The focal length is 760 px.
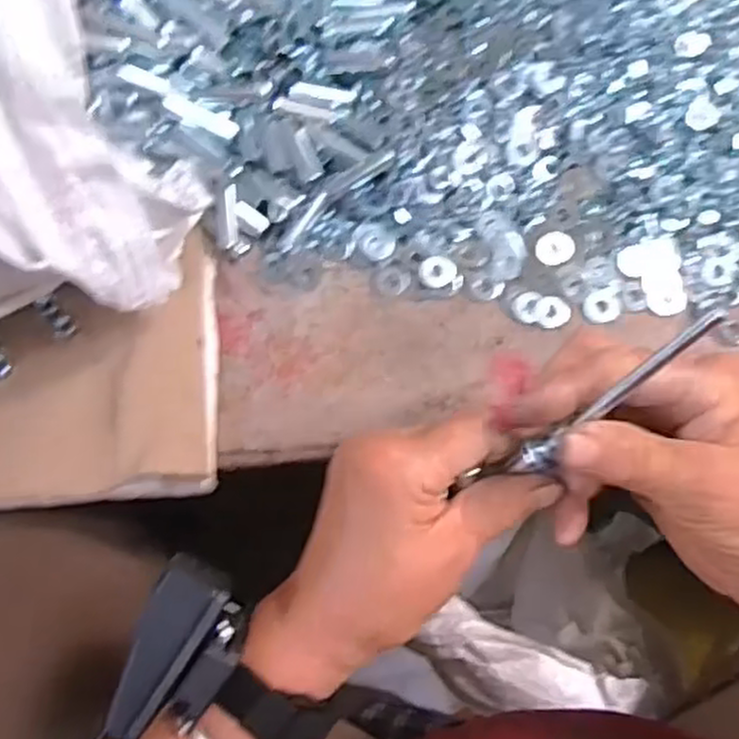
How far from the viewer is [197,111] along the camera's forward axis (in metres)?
0.427

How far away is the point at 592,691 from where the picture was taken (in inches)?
20.31

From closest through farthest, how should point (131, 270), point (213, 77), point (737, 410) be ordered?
point (737, 410)
point (131, 270)
point (213, 77)

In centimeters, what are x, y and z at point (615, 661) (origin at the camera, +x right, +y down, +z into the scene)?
(18.8, 22.3, 57.7)

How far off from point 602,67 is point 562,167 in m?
0.061

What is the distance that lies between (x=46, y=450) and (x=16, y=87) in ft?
0.604

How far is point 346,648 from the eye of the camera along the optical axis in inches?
12.00

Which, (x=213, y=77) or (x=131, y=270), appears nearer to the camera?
(x=131, y=270)

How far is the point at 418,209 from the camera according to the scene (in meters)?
0.447

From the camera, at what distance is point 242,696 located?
1.007ft

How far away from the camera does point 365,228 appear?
0.448 metres

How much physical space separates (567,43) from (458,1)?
7.9cm

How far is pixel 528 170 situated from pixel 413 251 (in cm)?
8.4

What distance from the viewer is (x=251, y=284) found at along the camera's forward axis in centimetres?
44.0

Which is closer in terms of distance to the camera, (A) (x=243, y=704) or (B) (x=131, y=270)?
(A) (x=243, y=704)

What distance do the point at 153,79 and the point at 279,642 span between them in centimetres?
30.2

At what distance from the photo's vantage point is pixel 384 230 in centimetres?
44.8

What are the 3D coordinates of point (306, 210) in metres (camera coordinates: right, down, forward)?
(-0.037, -0.094, 0.447)

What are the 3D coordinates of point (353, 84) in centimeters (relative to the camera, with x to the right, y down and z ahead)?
(-1.0, -17.9, 47.5)

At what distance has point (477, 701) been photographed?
514mm

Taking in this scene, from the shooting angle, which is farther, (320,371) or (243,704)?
(320,371)

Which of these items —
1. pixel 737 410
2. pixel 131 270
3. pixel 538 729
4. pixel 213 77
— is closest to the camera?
pixel 737 410

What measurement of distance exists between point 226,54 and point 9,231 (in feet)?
0.615
